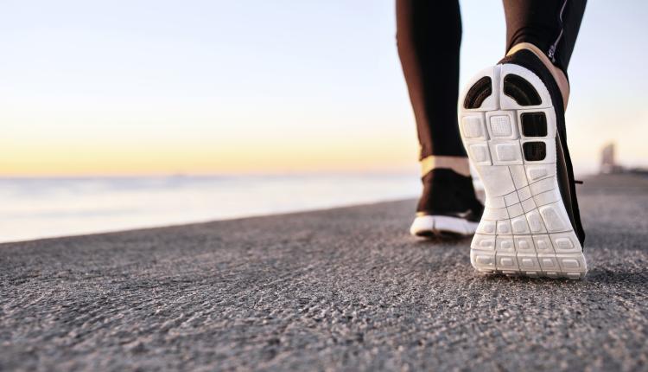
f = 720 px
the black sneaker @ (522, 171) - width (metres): 0.08
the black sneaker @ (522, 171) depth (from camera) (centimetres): 64
